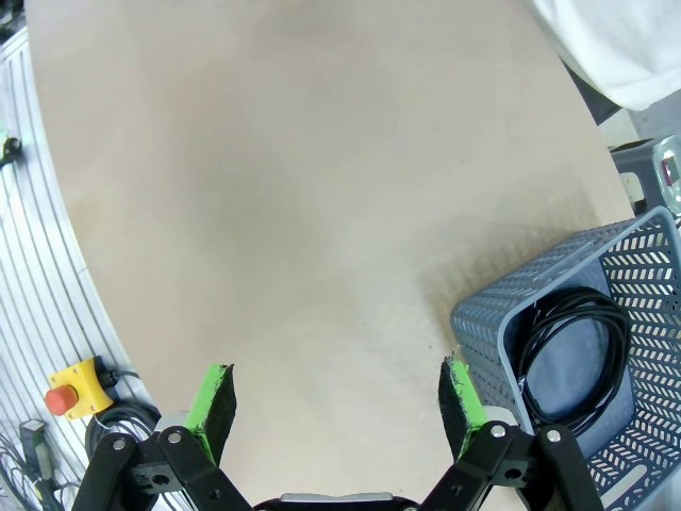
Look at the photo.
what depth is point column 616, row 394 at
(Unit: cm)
Close to 35.3 cm.

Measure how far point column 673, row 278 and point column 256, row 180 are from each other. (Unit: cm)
Looks like 42.0 cm.

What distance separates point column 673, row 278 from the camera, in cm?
Around 27.2 cm.

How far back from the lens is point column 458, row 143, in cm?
Point column 458, row 143 sits about 36.6 cm away.

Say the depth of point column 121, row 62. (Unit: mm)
Point column 121, row 62 sits about 339 mm away.

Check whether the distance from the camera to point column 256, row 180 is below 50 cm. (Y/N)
Y

